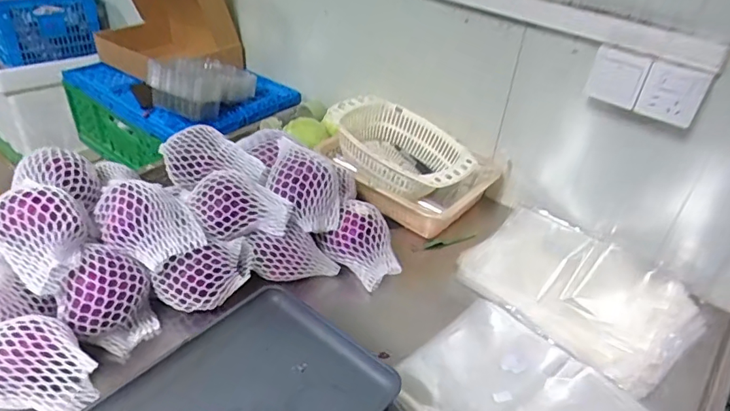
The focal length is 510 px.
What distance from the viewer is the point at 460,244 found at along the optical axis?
3.363ft

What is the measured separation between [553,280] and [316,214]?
0.444 m

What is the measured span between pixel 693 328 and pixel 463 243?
16.19 inches

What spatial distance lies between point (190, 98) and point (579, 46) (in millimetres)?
866

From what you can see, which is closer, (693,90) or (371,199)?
(693,90)

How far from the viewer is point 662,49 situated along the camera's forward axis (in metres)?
0.787

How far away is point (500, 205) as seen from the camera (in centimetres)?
111.3

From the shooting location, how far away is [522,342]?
0.814 metres

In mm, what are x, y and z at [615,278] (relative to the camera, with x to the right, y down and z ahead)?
(454, 132, 928)

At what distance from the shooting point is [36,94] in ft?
5.802

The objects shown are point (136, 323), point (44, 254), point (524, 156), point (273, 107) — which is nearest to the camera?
point (44, 254)

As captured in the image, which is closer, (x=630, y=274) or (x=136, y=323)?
(x=136, y=323)

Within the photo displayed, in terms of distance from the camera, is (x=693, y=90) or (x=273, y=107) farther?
(x=273, y=107)

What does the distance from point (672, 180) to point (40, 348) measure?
3.240 ft

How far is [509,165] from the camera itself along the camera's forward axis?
1092 millimetres

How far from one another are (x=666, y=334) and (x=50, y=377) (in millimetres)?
896

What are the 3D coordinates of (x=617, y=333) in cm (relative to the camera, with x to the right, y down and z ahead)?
(40.7, 20.7, 82.7)

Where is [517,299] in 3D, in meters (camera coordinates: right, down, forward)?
(0.267, 0.164, 0.894)

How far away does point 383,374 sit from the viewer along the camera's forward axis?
618mm

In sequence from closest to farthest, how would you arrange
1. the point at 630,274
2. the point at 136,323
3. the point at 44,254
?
the point at 44,254
the point at 136,323
the point at 630,274

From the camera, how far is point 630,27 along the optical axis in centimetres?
79.5

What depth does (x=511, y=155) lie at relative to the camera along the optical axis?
1.073m

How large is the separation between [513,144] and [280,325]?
0.631 meters
